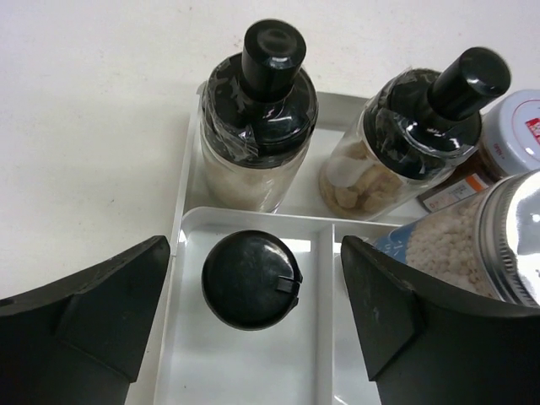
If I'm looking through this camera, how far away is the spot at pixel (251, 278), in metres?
0.134 meters

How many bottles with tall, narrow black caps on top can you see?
Two bottles

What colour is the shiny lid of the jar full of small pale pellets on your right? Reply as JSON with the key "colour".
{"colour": "silver"}

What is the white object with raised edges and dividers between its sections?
It is a white divided tray.

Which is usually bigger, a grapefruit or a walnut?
A grapefruit

